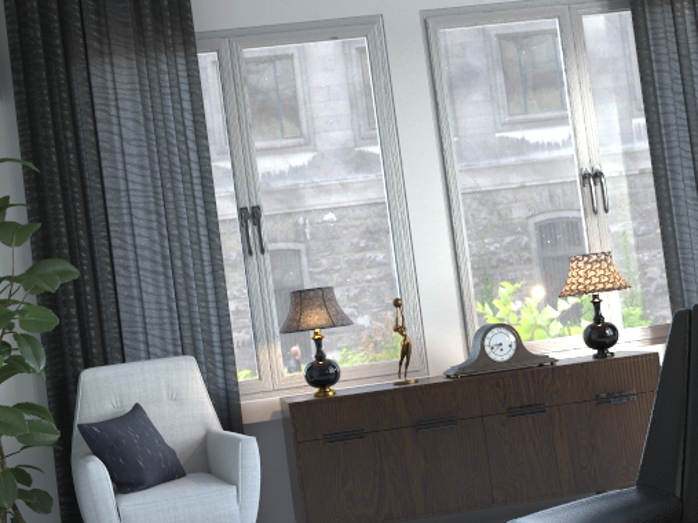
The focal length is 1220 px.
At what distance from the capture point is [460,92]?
5037 millimetres

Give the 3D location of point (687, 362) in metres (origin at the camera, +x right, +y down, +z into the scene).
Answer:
(0.79, 0.24, 2.84)

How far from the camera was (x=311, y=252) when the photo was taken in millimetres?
4908

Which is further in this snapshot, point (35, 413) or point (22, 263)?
point (22, 263)

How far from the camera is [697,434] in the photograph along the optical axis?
109 inches

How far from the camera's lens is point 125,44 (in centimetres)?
468

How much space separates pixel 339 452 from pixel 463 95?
63.2 inches

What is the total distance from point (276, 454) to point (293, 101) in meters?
1.42

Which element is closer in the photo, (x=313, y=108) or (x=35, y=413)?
(x=35, y=413)

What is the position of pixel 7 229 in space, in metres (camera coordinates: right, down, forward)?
(-1.13, -0.11, 4.04)

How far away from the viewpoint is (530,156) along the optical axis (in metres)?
5.06

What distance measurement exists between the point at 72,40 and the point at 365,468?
1965 millimetres

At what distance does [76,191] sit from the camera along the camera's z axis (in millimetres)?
4628

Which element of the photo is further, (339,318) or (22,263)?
(22,263)

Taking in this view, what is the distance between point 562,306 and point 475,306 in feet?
1.22

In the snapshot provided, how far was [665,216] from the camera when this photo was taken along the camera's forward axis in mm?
4955

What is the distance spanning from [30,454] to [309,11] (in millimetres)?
2070

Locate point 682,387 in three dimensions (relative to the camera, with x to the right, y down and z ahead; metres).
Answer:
(0.77, 0.29, 2.82)

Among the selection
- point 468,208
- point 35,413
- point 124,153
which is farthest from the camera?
point 468,208

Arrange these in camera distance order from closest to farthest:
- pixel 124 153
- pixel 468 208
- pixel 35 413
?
pixel 35 413 → pixel 124 153 → pixel 468 208

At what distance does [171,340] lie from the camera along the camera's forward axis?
4625 mm

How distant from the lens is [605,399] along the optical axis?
4.51m

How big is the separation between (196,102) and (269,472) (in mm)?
1479
